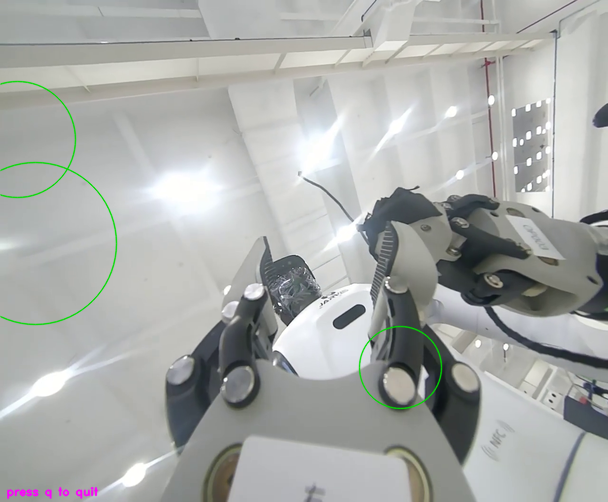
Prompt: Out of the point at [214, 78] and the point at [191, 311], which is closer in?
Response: the point at [214, 78]

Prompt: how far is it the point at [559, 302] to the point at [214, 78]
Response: 2.61m

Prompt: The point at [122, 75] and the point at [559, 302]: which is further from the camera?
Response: the point at [122, 75]

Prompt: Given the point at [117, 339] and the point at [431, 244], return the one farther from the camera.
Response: the point at [117, 339]

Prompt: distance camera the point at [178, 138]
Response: 2.20m

